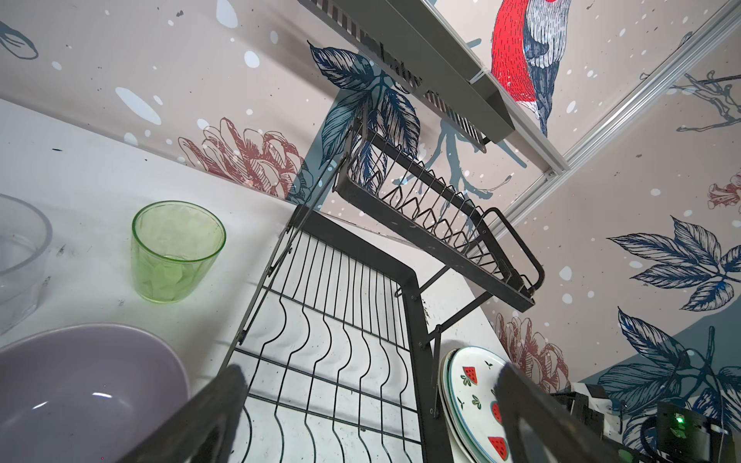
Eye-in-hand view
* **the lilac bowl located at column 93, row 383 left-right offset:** left 20.2cm
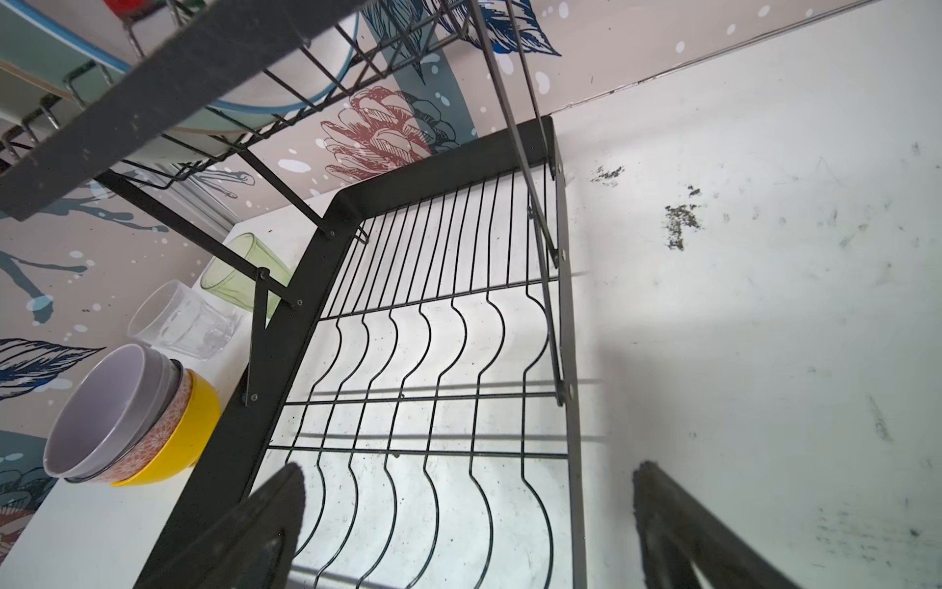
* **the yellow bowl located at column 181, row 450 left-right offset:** left 28.6cm
